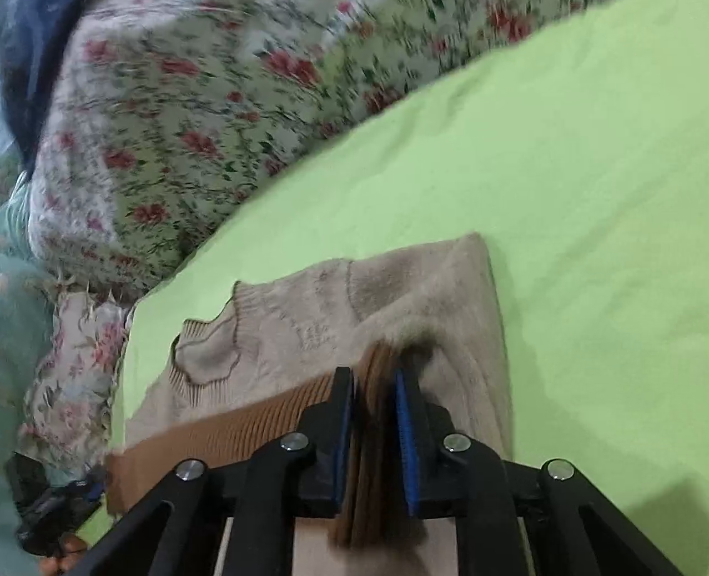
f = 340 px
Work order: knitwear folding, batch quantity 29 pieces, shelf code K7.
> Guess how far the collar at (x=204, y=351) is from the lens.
Around 11.3 in.
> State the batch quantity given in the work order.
The batch quantity is 29 pieces.
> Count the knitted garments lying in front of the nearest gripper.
There is one knitted garment.
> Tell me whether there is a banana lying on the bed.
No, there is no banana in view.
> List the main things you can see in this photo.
I can see a beige knitted garment with a brown ribbed section, a light green sheet, floral fabric, and black gripper jaws.
